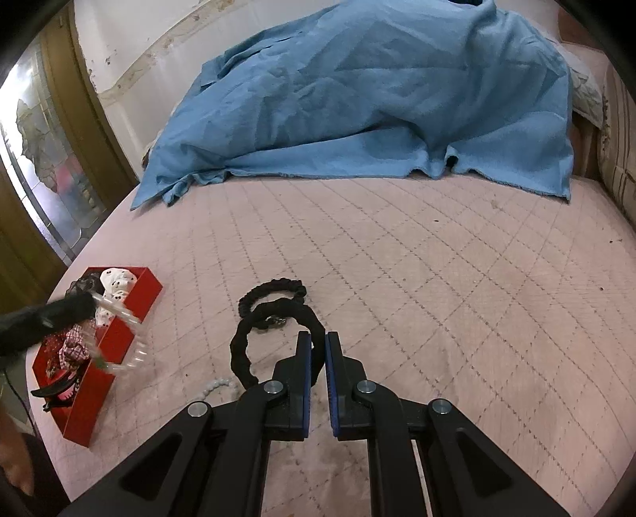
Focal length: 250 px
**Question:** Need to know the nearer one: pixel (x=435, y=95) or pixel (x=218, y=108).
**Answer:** Pixel (x=435, y=95).

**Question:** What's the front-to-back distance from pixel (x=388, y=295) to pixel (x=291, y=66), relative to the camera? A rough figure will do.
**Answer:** 107 millimetres.

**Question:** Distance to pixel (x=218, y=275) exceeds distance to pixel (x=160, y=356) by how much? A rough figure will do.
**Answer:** 59 millimetres.

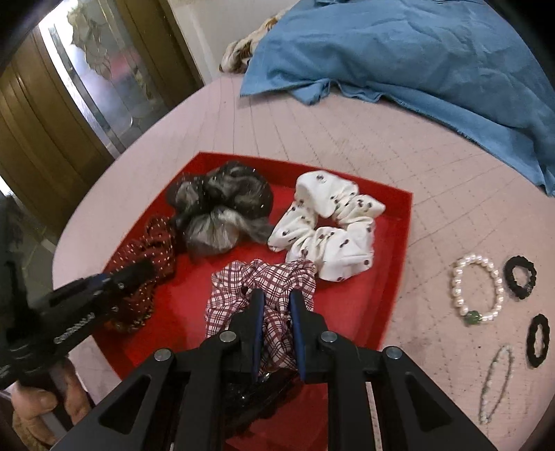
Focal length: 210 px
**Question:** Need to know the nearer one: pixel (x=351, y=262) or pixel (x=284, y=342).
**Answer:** Pixel (x=284, y=342).

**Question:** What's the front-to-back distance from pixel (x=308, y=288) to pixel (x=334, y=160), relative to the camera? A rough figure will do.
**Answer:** 114 millimetres.

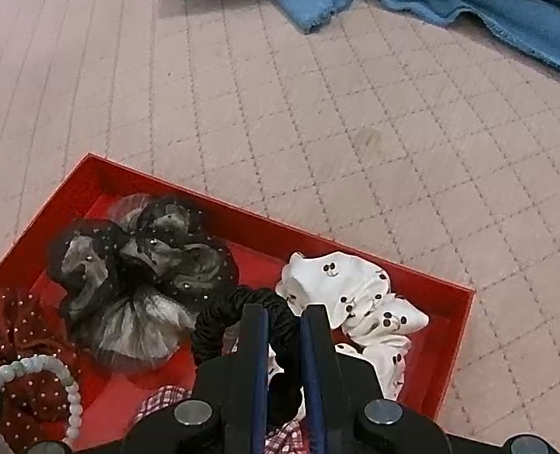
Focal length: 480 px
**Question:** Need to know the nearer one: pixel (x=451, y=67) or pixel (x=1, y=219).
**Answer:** Pixel (x=1, y=219).

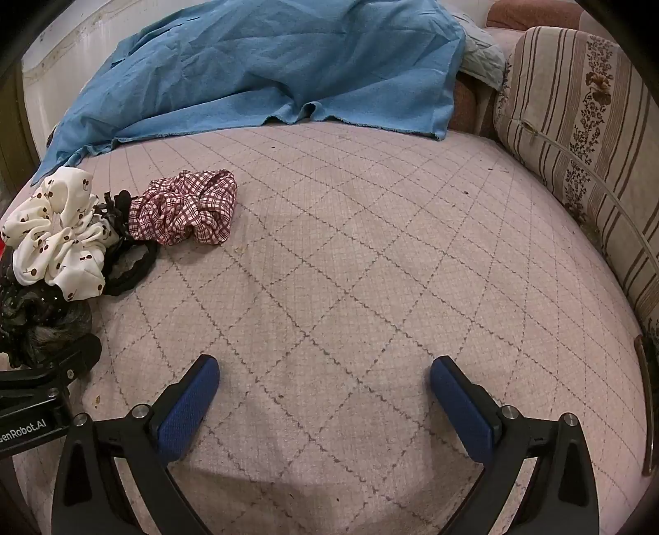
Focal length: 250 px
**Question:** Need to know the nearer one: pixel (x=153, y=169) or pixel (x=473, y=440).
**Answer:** Pixel (x=473, y=440).

